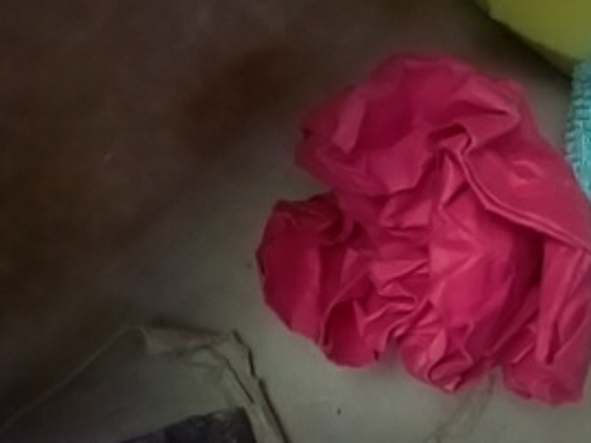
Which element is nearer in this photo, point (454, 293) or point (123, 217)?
point (454, 293)

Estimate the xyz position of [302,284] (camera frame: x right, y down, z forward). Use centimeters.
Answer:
(0.1, 1.2, 14.3)

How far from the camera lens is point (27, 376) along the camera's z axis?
172 millimetres

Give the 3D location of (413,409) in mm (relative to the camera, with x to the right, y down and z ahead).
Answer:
(26, 42, 156)

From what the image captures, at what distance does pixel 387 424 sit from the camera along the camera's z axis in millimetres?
157

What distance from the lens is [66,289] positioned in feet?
0.56

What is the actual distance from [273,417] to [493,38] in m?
0.10

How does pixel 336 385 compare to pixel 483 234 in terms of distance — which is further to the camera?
pixel 336 385

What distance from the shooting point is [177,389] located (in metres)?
0.17

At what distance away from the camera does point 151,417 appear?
16.7cm

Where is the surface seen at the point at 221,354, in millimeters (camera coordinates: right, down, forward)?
(-17, 30, 166)

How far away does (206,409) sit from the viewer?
0.16 meters

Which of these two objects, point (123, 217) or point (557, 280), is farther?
point (123, 217)

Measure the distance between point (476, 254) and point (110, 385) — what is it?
0.318 feet

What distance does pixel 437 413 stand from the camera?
0.509 feet

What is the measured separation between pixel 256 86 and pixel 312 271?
0.05 meters

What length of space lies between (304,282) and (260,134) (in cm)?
4.5

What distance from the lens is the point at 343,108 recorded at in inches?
4.77

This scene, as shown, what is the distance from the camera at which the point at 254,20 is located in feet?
0.52

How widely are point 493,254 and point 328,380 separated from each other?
6.0cm

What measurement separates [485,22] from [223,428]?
109 mm
